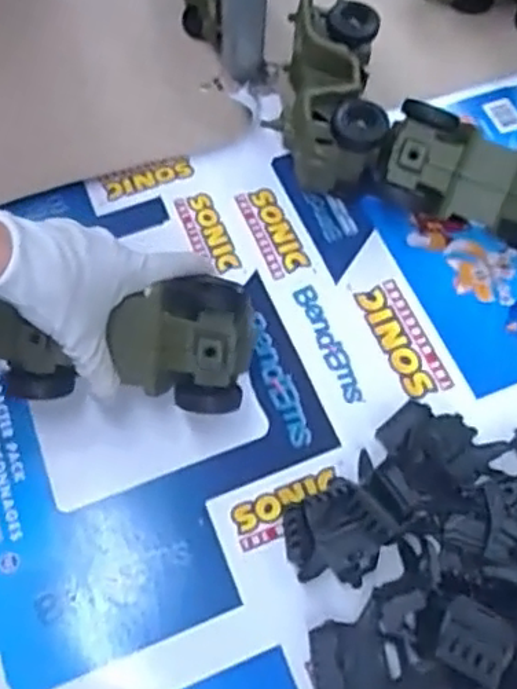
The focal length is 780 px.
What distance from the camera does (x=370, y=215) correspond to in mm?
644

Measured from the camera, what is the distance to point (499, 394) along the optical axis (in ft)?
1.887

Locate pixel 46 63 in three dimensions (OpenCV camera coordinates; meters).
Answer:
(-0.208, -0.275, 0.735)

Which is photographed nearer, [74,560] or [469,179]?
[74,560]

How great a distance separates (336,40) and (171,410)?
0.340 m

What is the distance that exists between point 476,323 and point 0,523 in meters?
0.370

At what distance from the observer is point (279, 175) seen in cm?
65.6

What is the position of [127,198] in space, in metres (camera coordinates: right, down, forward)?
(-0.109, -0.122, 0.638)

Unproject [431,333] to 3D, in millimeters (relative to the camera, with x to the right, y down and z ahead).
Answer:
(131, -10, 596)

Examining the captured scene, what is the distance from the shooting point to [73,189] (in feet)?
2.071

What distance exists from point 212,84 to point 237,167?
100mm

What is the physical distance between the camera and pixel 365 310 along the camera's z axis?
603 mm

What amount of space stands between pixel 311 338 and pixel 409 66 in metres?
0.382

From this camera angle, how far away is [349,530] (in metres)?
0.501

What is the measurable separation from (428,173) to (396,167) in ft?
0.081

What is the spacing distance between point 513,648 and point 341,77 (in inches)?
16.92

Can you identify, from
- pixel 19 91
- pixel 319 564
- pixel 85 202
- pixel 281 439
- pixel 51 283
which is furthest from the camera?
pixel 19 91

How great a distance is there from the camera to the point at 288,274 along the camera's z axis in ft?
2.010

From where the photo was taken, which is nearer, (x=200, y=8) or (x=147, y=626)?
(x=147, y=626)

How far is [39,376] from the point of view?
0.516 m

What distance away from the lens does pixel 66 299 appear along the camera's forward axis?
1.484 ft

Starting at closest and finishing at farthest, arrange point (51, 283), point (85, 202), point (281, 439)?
1. point (51, 283)
2. point (281, 439)
3. point (85, 202)
